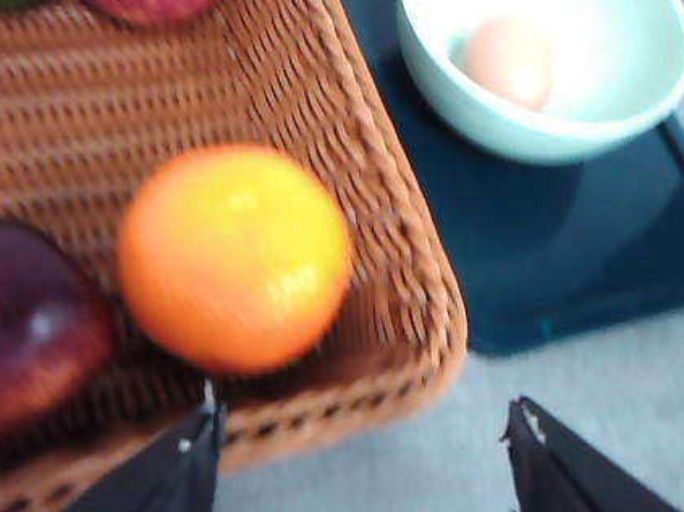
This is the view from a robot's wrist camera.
**Question:** Give me the range from the camera to point (296, 477). Give it in centimeters. Return JSON.
**Answer:** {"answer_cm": 26.7}

**Question:** In three-dimensional space, how far apart are point (296, 477) and point (55, 474)? Give it in centimeters. Return JSON.
**Answer:** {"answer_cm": 9.6}

**Question:** Camera distance of point (414, 126)? Give it in centimeters. Return JSON.
**Answer:** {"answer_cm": 35.2}

